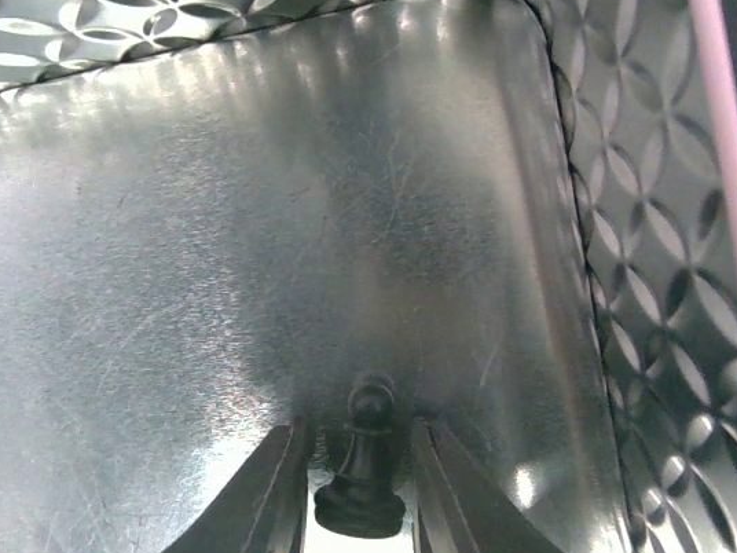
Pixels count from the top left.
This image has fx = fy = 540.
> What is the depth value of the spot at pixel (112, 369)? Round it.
The camera sees the spot at pixel (112, 369) at a depth of 4 inches.
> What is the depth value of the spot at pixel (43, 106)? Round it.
The camera sees the spot at pixel (43, 106) at a depth of 4 inches.
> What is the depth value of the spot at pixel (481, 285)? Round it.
The camera sees the spot at pixel (481, 285) at a depth of 4 inches.
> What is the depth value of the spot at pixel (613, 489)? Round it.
The camera sees the spot at pixel (613, 489) at a depth of 4 inches.
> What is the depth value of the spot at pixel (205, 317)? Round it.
The camera sees the spot at pixel (205, 317) at a depth of 4 inches.
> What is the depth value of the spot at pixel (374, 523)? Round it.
The camera sees the spot at pixel (374, 523) at a depth of 4 inches.
